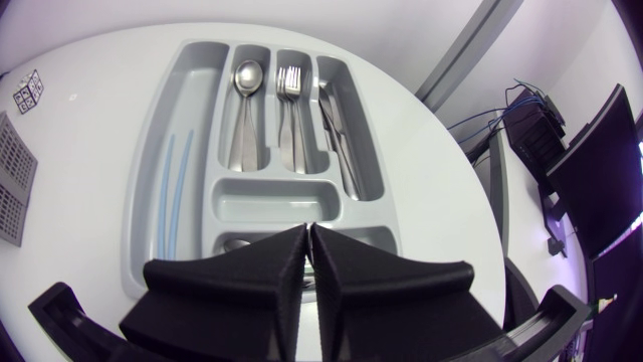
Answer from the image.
**Tell me whether the spot at pixel (399, 33) is closer to the camera than the spoon located at (246, 77). Yes or no?**
no

**Give me the range from the camera to the spot at pixel (314, 127). No need to be exact.**
approximately 0.30 m

**Do you think the spot at pixel (236, 239) or the spot at pixel (447, 44) is closer to the camera?**
the spot at pixel (236, 239)

**Tell me the distance between the camera and the spot at pixel (270, 196). No need to be exact.**
approximately 0.24 m

**Which one is less deep in the scene, the spot at pixel (260, 191) or the spot at pixel (470, 187)?**
the spot at pixel (260, 191)

**Distance, the spoon located at (246, 77) to the spot at pixel (399, 33)? No need to be exact.**
approximately 0.52 m

